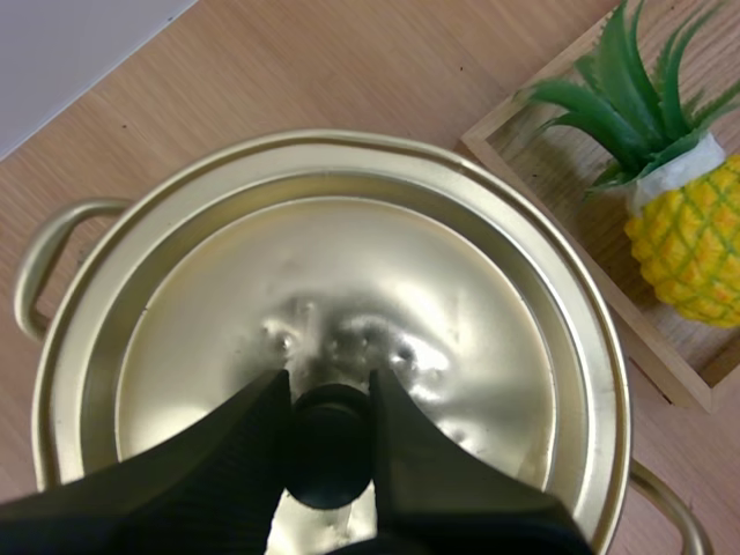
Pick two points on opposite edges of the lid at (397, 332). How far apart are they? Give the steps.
True size ≈ 16.1 cm
Opposite edges: (67, 294), (620, 358)
Size in the image = √((620 − 67)² + (358 − 294)²) = 557 px
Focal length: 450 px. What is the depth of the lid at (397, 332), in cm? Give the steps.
Distance from the camera = focal length × true size / size in the image = 450 × 16.1 / 557 = 13.0 cm
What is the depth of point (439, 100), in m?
0.226
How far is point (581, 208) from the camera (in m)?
0.213
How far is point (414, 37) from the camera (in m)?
0.229
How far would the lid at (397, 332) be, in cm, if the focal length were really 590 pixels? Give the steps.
Distance from the camera = focal length × true size / size in the image = 590 × 16.1 / 557 = 17.1 cm
